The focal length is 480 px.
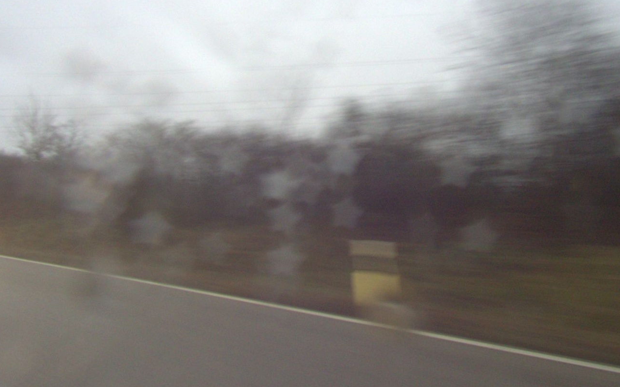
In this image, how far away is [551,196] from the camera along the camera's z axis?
8983 millimetres

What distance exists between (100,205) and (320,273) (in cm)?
1496

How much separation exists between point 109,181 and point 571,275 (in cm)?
1942

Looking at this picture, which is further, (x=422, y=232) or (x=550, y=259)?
(x=422, y=232)

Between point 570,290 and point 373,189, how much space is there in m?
5.37

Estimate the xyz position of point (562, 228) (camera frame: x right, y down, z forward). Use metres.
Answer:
(4.66, 0.63, 8.83)

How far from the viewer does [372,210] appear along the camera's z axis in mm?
12085

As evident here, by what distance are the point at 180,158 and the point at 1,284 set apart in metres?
8.89

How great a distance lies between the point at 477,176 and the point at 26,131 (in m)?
25.2

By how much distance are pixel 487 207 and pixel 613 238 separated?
247 cm

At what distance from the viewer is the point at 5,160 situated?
32.7 m

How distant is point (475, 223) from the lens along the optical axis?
32.6 ft

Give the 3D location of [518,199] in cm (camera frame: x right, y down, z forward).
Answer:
(443, 13, 1017)

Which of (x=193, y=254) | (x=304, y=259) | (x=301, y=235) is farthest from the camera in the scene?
(x=193, y=254)

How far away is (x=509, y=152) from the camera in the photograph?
33.4 feet

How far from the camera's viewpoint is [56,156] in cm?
2943

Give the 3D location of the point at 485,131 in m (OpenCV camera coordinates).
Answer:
(3.78, -1.29, 10.31)

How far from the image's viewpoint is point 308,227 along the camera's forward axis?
1270 cm

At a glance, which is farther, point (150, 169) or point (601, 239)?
point (150, 169)

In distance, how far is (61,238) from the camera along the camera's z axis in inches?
828

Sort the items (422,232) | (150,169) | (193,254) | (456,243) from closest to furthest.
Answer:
(456,243) → (422,232) → (193,254) → (150,169)

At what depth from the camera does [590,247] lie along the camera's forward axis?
8075 mm

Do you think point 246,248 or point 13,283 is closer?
point 13,283
